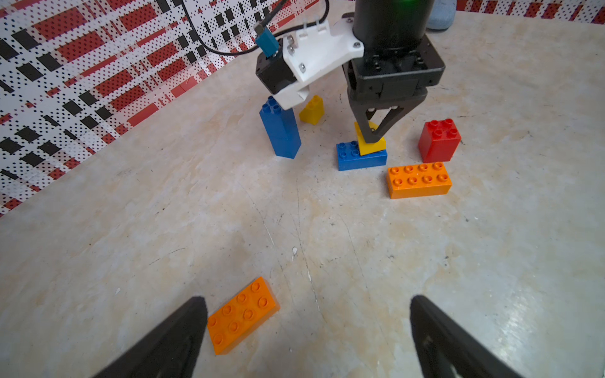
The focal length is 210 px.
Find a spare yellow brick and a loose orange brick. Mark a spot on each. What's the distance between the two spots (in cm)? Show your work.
Spare yellow brick: pixel (313, 110), depth ≈ 33.8 cm
Loose orange brick: pixel (242, 313), depth ≈ 20.1 cm
Gap across the image ≈ 23.7 cm
Depth gap = 33.8 − 20.1 = 13.7 cm
Distance = √(gap across the image² + depth gap²) = √(23.7² + 13.7²) = 27.4 cm
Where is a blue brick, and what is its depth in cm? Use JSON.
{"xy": [355, 159], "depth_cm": 27.7}
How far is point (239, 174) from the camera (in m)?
0.33
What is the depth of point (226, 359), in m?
0.20
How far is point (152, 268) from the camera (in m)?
0.26
